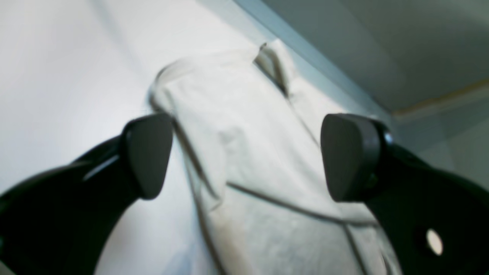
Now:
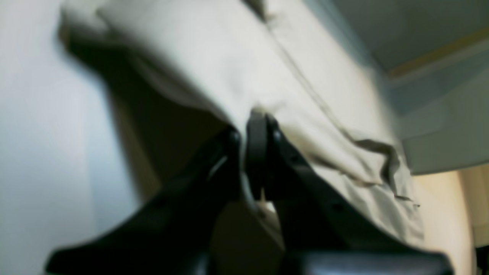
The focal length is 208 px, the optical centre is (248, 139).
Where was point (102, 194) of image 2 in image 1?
out of view
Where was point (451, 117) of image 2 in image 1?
[462, 160]
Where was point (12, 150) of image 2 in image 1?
out of view
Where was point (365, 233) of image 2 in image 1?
on the gripper
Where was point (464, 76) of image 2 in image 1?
[476, 118]
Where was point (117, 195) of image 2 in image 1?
out of view
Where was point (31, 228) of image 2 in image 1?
out of view
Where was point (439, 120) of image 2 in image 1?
[450, 162]
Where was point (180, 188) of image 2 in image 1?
on the gripper
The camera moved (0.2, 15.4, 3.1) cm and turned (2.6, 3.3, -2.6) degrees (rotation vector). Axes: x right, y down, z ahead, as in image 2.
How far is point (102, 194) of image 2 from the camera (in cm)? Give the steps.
Same point in image 1: out of view, so can't triangulate
Estimated depth ≈ 13.5 cm
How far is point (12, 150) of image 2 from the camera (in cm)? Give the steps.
Same point in image 1: out of view, so can't triangulate
Estimated depth ≈ 11.6 cm
